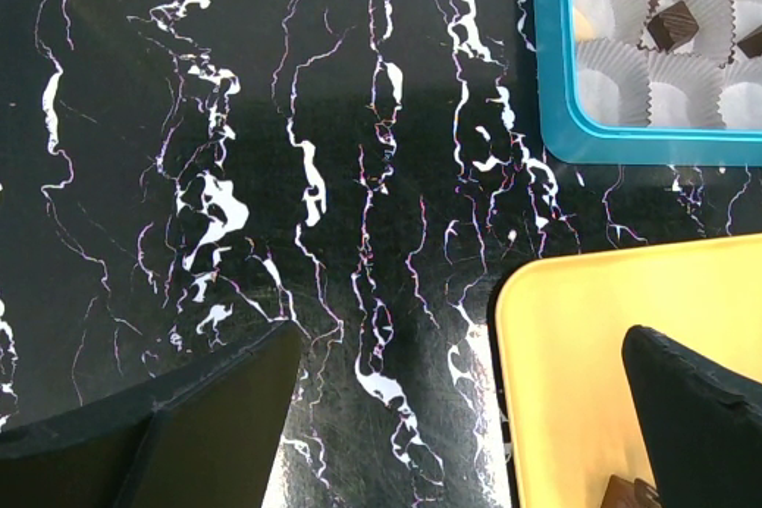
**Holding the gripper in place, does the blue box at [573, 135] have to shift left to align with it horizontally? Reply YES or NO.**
YES

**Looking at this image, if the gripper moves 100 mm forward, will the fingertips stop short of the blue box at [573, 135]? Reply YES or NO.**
YES

